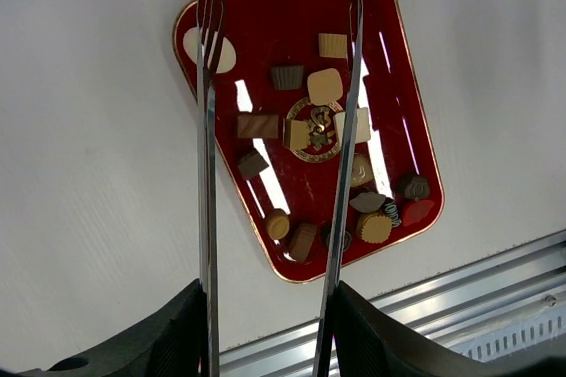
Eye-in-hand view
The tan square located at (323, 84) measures 2.8 cm across.
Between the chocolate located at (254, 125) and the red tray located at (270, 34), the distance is 7.0 cm.
